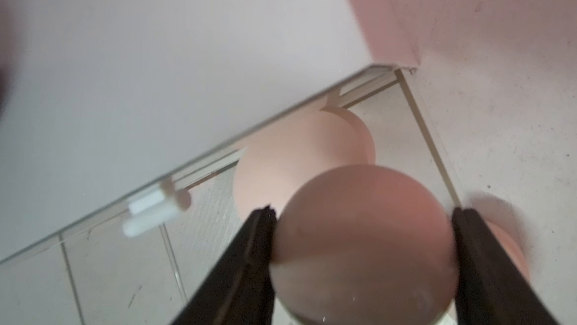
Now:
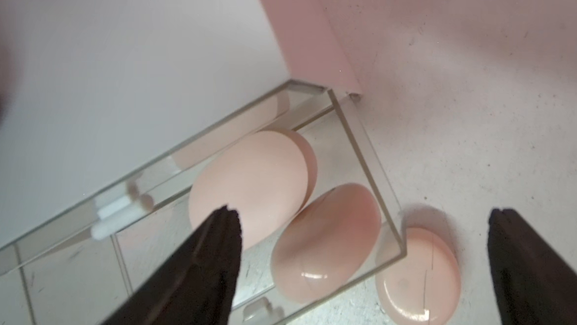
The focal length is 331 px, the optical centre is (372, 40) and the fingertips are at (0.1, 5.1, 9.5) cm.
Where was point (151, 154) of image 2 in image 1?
[186, 155]
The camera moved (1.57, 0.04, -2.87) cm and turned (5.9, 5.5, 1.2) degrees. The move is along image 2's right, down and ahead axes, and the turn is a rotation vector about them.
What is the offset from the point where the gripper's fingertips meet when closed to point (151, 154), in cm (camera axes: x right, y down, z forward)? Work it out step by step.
Same point in image 1: (186, 155)
Lens distortion: small
Corrected for the turn = (186, 155) rotated by (-5.9, -5.5, -1.2) degrees = (135, 208)
Shift in y = 208 - 154 = 54 px
Pixels from centre = 208 - 40 = 168 px
Depth = (focal length * move down - pixels from centre * move ahead) / shift = (331 * 0.04 - 168 * (-2.87)) / 54 = (13.24 - (-482.16)) / 54 = 495.4 / 54 = 9.2 cm
Right of the camera ≈ -6.1 cm
Down from the camera ≈ 2.9 cm
From the fingertips = (right, down, depth) - fingertips = (-6.1, 2.9, 9.2) - (0.1, 5.1, 9.5) = (-6.2, -2.2, -0.3) cm
Is that point where the fingertips would close? no
